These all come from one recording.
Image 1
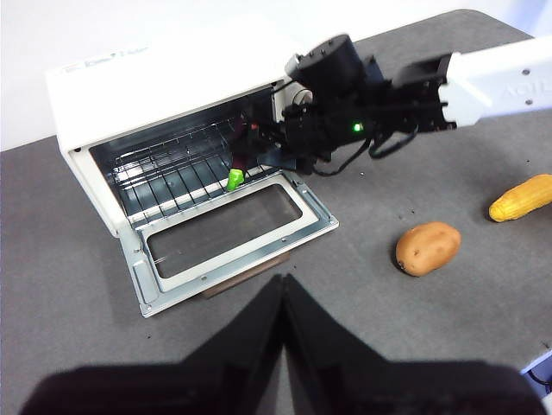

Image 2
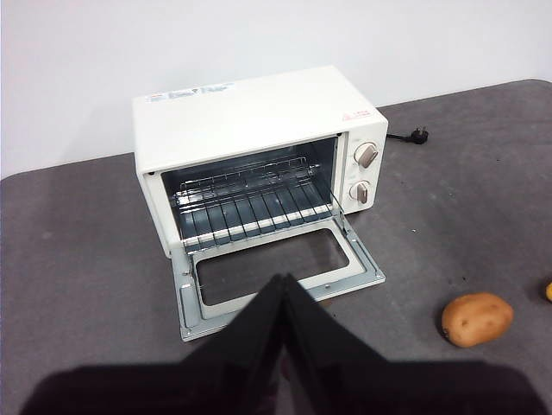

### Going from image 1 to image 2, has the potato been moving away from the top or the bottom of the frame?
the top

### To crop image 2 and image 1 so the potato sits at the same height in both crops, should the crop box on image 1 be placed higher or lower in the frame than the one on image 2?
higher

